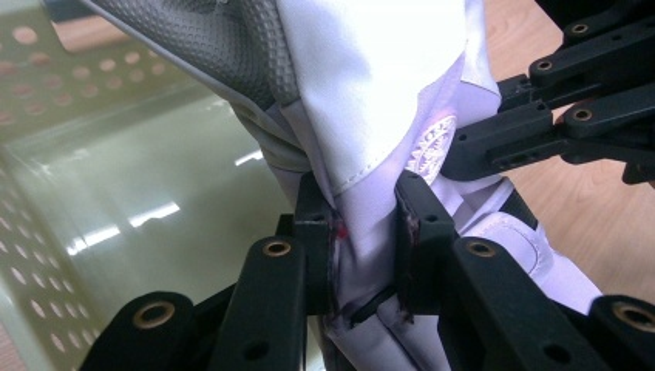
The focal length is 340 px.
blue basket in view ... no
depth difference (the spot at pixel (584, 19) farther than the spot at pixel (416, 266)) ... 56mm
